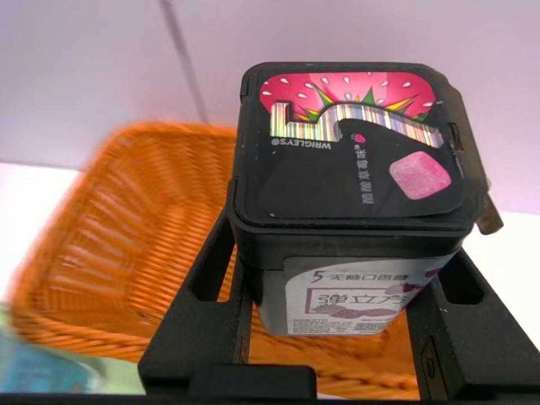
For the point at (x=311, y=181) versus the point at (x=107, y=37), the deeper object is the point at (x=107, y=37).
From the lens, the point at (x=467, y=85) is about 25.8 cm away.
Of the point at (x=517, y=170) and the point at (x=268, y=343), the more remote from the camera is the point at (x=517, y=170).
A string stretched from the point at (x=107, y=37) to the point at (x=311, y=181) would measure 28.2 cm.
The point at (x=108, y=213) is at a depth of 32.9 cm.
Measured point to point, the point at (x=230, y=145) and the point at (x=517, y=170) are 26.2 cm apart.
